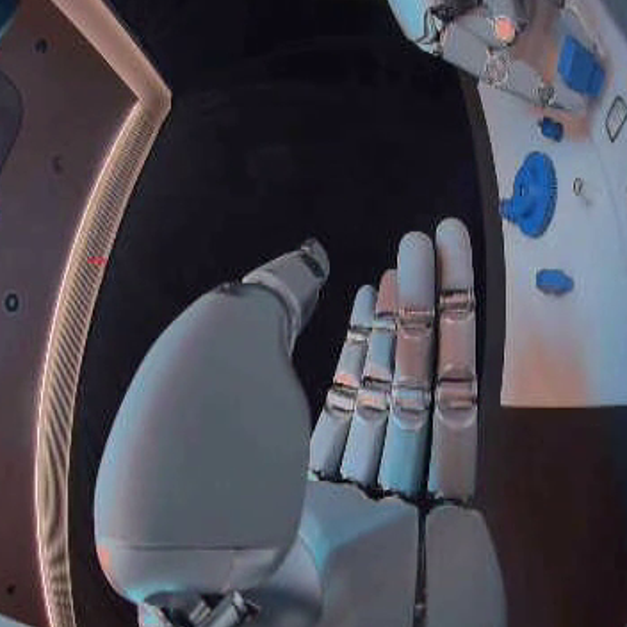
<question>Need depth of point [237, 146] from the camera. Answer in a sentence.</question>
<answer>As far as I can tell, point [237, 146] is 0.968 m from the camera.</answer>
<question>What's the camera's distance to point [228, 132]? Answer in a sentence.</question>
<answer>The distance between the camera and point [228, 132] comes out to 1.026 m.</answer>
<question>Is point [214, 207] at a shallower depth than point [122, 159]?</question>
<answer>yes</answer>
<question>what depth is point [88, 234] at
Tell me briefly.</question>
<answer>From the lens, point [88, 234] is about 1.026 m away.</answer>
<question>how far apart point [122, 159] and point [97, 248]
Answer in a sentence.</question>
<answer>The segment joining point [122, 159] and point [97, 248] has a length of 0.584 m.</answer>
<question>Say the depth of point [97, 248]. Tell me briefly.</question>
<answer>Point [97, 248] appears at a camera distance of 1.069 m.</answer>
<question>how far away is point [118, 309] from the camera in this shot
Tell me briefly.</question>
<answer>The range from the camera to point [118, 309] is 0.977 m.</answer>
